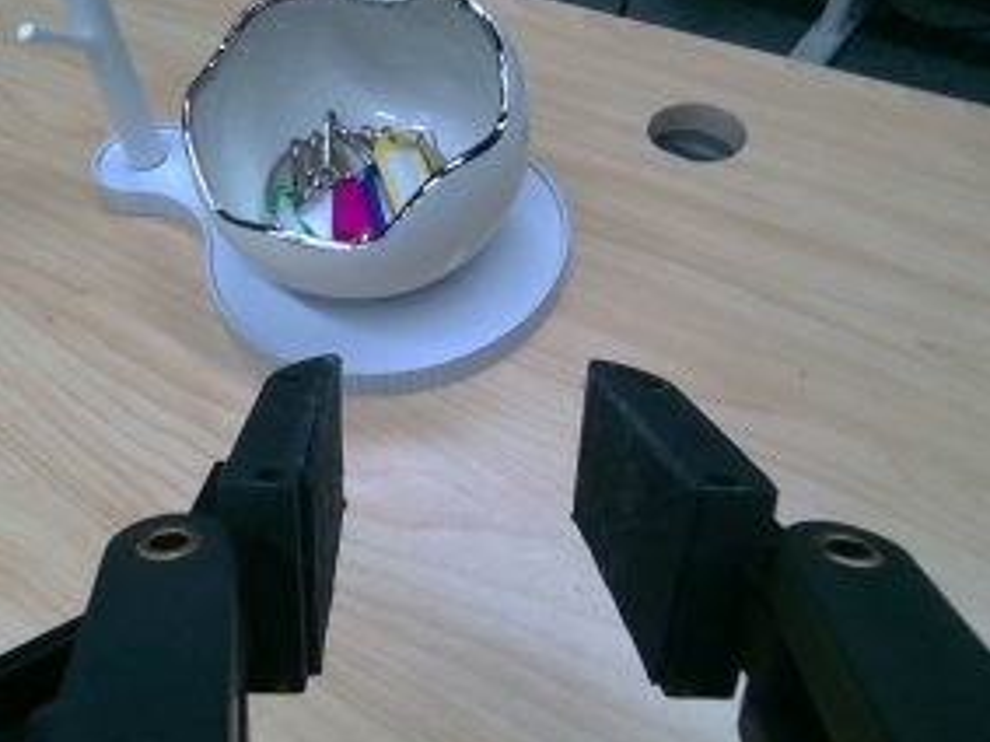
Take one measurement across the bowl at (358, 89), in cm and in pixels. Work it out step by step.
Physical size ≈ 13.2 cm
Edges: (187, 138), (526, 138)
Size in the image = 526 − 187 = 339 px
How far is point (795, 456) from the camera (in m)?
0.29
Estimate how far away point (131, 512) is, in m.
0.30
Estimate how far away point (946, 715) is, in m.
0.05
